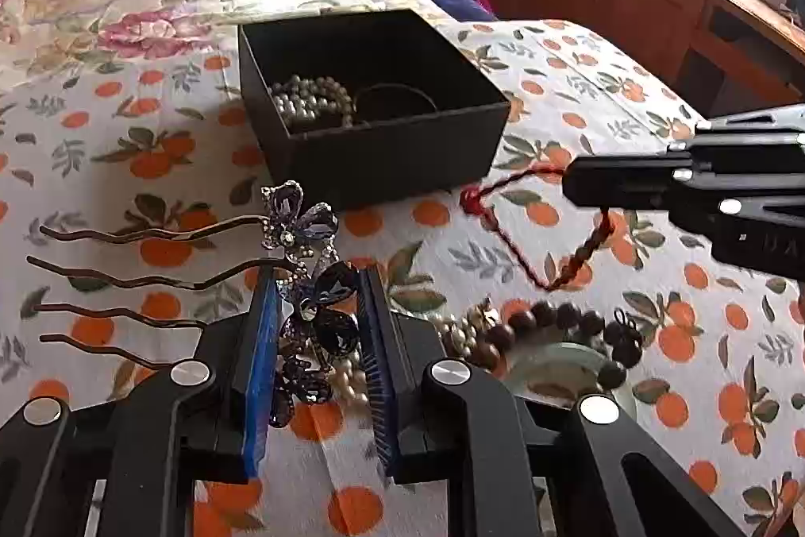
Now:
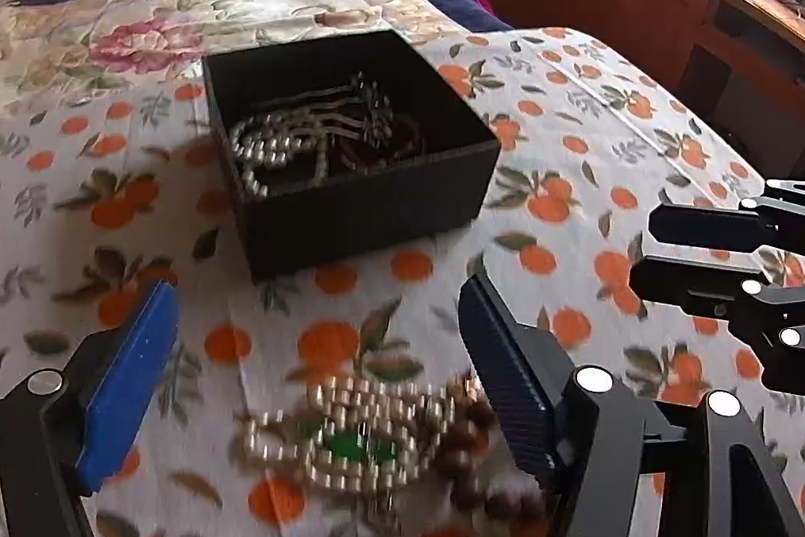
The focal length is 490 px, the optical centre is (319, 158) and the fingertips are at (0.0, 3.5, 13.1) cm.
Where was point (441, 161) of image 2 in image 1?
[457, 115]
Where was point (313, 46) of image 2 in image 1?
[337, 20]
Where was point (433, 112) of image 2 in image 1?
[444, 86]
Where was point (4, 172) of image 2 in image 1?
[39, 130]
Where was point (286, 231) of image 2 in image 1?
[326, 171]
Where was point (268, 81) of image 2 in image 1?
[296, 50]
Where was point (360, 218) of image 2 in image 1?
[386, 166]
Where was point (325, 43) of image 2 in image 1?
[348, 18]
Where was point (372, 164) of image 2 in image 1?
[391, 127]
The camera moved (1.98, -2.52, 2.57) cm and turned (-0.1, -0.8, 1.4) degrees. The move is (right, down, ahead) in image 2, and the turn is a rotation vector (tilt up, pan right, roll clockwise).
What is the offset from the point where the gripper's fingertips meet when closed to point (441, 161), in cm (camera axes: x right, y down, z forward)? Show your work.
Match in image 1: (457, 115)
Lens distortion: small
Corrected for the turn = (457, 115) rotated by (0.1, 0.8, -1.4) degrees = (463, 111)
Parallax in y = 111 − 161 = -50 px
Pixels from centre = 111 − 158 = -47 px
Depth = (focal length × move down − pixels from centre × move ahead) ÷ parallax = (490 × (-2.52) − (-47) × 2.57) ÷ (-50) = (-1234.8 − (-120.79)) ÷ (-50) = -1114.01 ÷ (-50) = 22.3 cm
Right of the camera = (x − centre x) × depth ÷ focal length = (441 − 319) × 22.3 ÷ 490 = 5.6 cm
Down from the camera = (y − centre y) × depth ÷ focal length = (161 − 158) × 22.3 ÷ 490 = 0.1 cm
Offset = (right, down, depth) − fingertips = (5.6, 0.1, 22.3) − (0.0, 3.5, 13.1) = (5.6, -3.4, 9.2) cm
Would the fingertips close on that exact spot? no
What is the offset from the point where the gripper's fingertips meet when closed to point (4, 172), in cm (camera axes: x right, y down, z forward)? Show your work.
Match in image 1: (39, 130)
Lens distortion: too large to triangulate
Depth by eye ≈ 28.2 cm
Right of the camera ≈ -21.4 cm
Down from the camera ≈ 1.0 cm
Offset = (right, down, depth) − fingertips = (-21.4, 1.0, 28.2) − (0.0, 3.5, 13.1) = (-21.4, -2.5, 15.1) cm
Would the fingertips close on that exact spot? no
